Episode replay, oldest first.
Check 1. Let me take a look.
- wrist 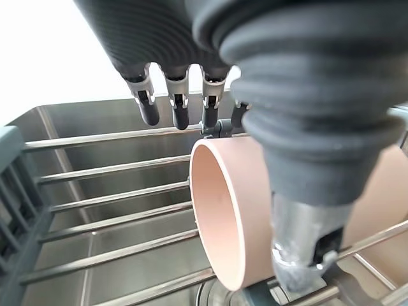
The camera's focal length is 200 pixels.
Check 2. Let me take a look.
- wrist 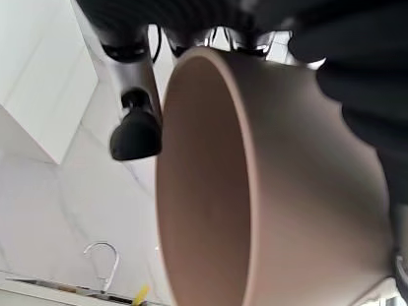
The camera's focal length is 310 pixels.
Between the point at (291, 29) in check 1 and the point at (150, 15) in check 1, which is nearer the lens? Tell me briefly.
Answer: The point at (291, 29) in check 1 is nearer.
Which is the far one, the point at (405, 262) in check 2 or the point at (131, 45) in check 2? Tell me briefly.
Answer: The point at (131, 45) in check 2, I'd say.
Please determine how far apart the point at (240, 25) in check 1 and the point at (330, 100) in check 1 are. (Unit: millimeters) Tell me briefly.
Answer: Somewhere around 27 mm.
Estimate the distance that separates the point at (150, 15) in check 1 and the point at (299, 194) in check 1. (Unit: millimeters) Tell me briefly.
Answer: ~72 mm
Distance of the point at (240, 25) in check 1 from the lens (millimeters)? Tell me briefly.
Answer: It's roughly 47 mm from the lens.
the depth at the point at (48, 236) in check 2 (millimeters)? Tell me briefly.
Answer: Depth: 1706 mm.
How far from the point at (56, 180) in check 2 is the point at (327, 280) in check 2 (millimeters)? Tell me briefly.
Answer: About 1952 mm.
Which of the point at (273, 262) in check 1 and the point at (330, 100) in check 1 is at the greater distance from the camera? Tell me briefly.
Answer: Farther: the point at (273, 262) in check 1
